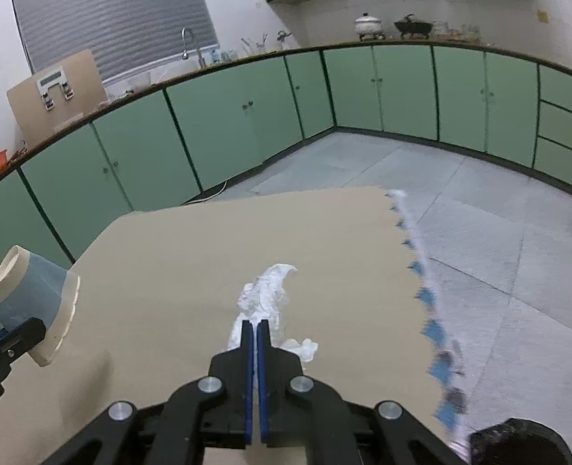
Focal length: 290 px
<question>What's the as-the-crow-flies distance from the spot at (252, 267) to the spot at (443, 109) (centimeters)?</question>
<answer>187.5 centimeters.</answer>
<question>Of the two, the spot at (443, 109) and the spot at (282, 102), which is closest to the camera?</question>
<answer>The spot at (443, 109).</answer>
<question>Depth comparison between the spot at (252, 267) and the spot at (438, 414): which is farther?</question>
<answer>The spot at (252, 267).</answer>
<question>please estimate depth for the spot at (358, 212)
Measure in centimeters.</question>
<answer>36.8 centimeters.</answer>
<question>Find the distance between the spot at (307, 72) and the camera. Measure in centimeters.</question>
<answer>194.5 centimeters.</answer>
<question>At what distance from the camera does the spot at (283, 259) appear (centimeters)?</question>
<answer>32.0 centimeters.</answer>
<question>How far off is the spot at (283, 259) from the spot at (358, 212) (centimeters)?</question>
<answer>12.5 centimeters.</answer>
<question>In three-dimensional space, how far apart are the spot at (307, 72) and the spot at (282, 102) (centimeters)?</question>
<answer>38.0 centimeters.</answer>
